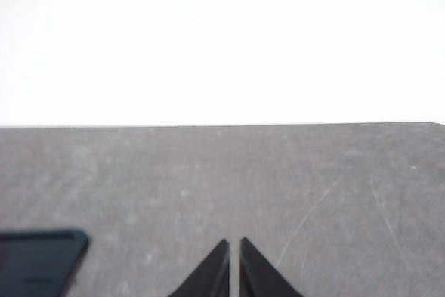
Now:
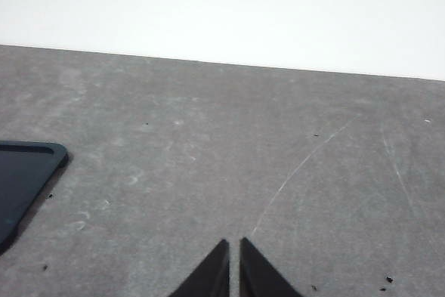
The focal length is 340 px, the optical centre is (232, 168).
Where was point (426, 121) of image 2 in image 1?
[413, 168]
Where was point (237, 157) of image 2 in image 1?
[240, 224]
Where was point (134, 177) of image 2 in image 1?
[149, 256]
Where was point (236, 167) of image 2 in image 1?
[240, 235]
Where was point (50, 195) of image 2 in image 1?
[75, 281]
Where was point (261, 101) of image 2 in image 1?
[258, 162]
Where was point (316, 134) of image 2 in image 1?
[311, 193]
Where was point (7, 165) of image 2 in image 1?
[34, 255]
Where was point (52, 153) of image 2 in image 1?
[73, 239]
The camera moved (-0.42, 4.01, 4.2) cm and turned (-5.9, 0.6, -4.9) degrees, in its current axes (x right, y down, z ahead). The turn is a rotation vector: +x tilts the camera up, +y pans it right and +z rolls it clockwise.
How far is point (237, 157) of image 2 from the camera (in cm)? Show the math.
In image 1: (240, 224)
Lens distortion: small
Corrected for the turn = (240, 224) rotated by (5.9, -0.6, 4.9) degrees = (233, 189)
Shift in y = 189 − 157 = 32 px
Pixels from centre = 189 − 168 = 21 px
Depth = (focal length × move down − pixels from centre × move ahead) ÷ shift = (340 × 4.01 − 21 × 4.2) ÷ 32 = (1363.4 − 88.2) ÷ 32 = 1275.2 ÷ 32 = 39.9 cm
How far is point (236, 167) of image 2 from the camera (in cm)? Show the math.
In image 1: (240, 235)
Lens distortion: small
Corrected for the turn = (240, 235) rotated by (5.9, -0.6, 4.9) degrees = (232, 200)
Shift in y = 200 − 167 = 33 px
Pixels from centre = 200 − 168 = 32 px
Depth = (focal length × move down − pixels from centre × move ahead) ÷ shift = (340 × 4.01 − 32 × 4.2) ÷ 33 = (1363.4 − 134.4) ÷ 33 = 1229 ÷ 33 = 37.2 cm
